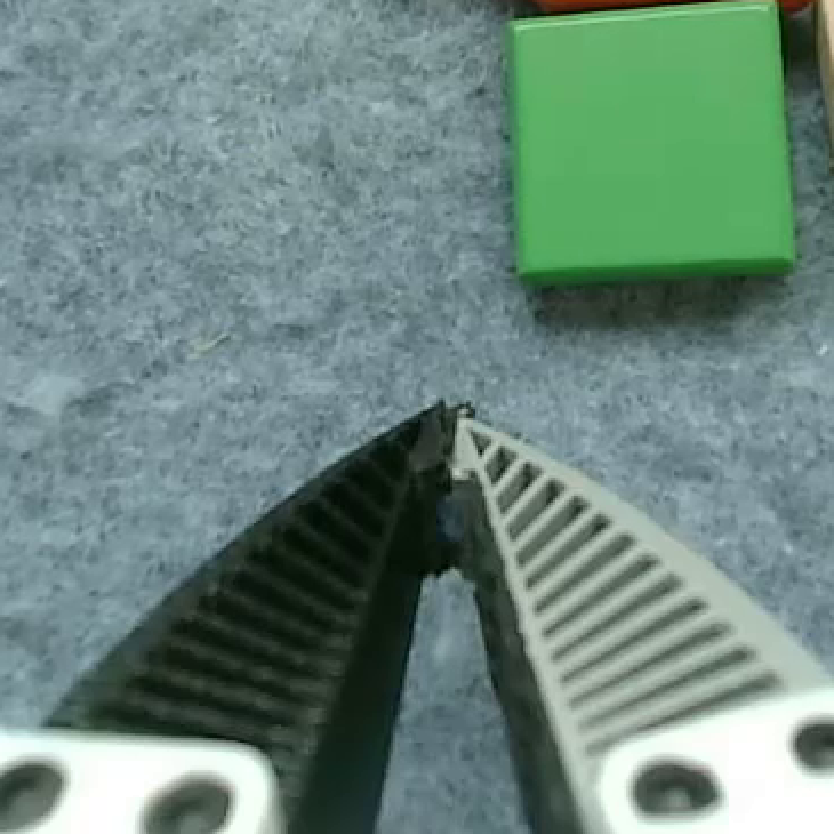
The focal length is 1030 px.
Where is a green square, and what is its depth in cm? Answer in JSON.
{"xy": [650, 108], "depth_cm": 13.0}
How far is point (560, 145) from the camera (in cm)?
13.2
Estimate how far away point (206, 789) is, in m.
0.070
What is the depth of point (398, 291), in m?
0.143
